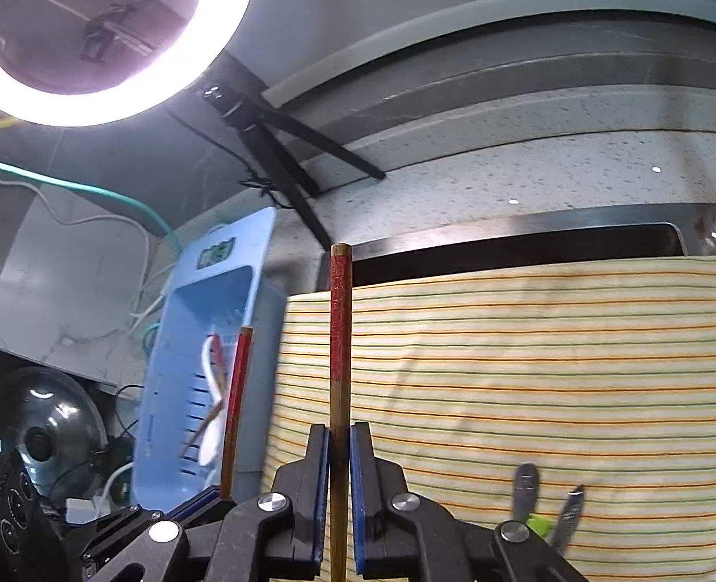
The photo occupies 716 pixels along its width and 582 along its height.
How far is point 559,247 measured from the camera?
0.246 m

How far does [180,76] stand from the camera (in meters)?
0.208

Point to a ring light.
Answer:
[82, 91]

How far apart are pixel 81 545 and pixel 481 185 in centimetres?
43.5

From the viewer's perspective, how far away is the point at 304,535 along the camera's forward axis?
0.066 meters

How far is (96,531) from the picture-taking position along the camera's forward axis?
5.61 inches

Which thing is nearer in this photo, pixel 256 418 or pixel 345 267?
pixel 345 267

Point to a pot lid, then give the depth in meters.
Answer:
(42, 431), 0.422 meters

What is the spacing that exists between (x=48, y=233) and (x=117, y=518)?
1.651 ft

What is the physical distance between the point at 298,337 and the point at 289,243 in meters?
0.166

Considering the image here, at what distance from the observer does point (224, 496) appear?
0.531 feet

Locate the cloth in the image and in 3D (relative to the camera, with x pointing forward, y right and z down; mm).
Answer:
(564,374), at (176, 122, 44)

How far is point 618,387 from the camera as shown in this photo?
0.506 ft

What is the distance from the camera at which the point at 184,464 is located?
1.154 ft

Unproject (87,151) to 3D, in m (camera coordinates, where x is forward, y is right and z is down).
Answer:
(0.364, -0.378, -0.221)

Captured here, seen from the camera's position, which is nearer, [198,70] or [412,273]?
[198,70]

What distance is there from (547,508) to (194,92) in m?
0.388

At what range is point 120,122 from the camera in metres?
0.329

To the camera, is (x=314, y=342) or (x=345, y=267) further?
(x=314, y=342)

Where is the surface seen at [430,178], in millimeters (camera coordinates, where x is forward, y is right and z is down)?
(348, 76, -118)
